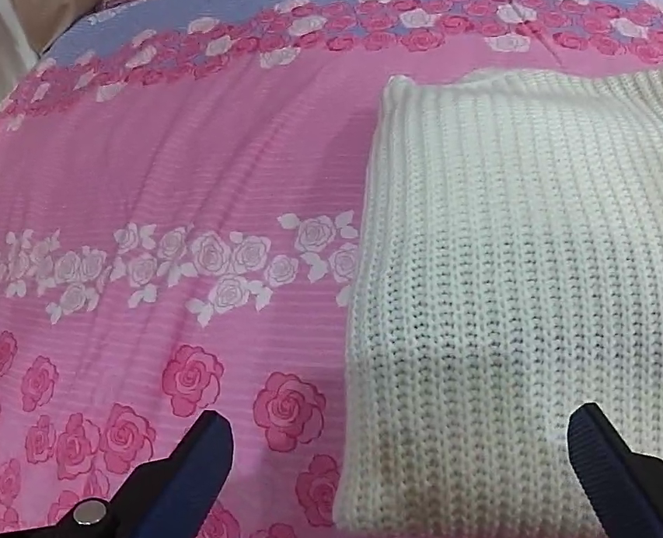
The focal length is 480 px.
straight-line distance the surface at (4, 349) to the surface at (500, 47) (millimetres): 454
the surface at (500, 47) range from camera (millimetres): 349
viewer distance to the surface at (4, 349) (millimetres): 292
